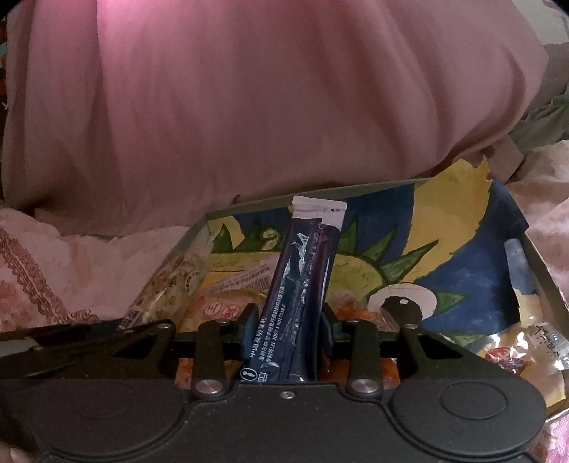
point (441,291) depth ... 18 centimetres
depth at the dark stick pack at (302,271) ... 15 centimetres
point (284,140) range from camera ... 43 centimetres
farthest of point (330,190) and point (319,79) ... point (319,79)
